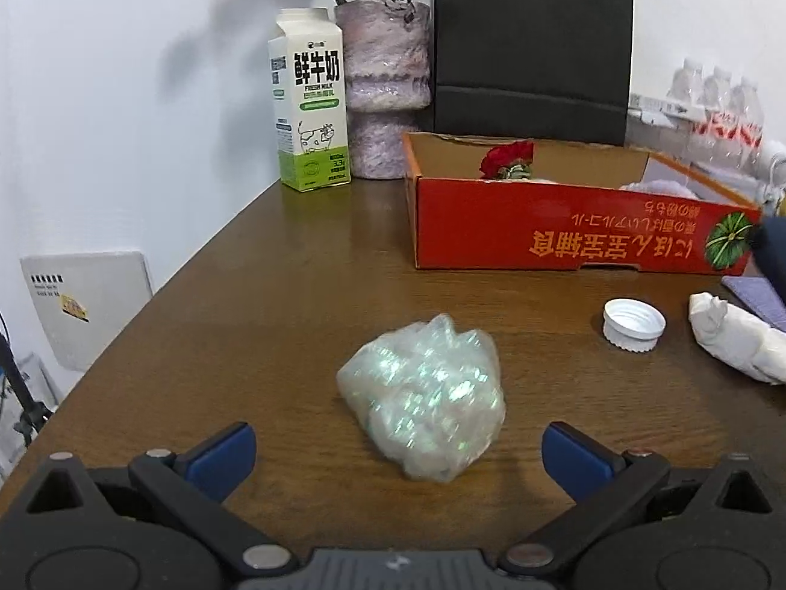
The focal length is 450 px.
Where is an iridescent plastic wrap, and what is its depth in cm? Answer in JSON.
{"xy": [423, 390], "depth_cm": 15.3}
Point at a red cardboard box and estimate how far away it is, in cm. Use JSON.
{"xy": [470, 222], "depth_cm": 31.1}
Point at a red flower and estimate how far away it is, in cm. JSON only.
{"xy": [500, 159], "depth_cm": 35.7}
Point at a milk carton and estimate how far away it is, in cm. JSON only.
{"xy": [306, 47], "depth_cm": 44.1}
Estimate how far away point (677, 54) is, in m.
0.519
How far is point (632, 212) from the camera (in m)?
0.306
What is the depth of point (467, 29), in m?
0.464
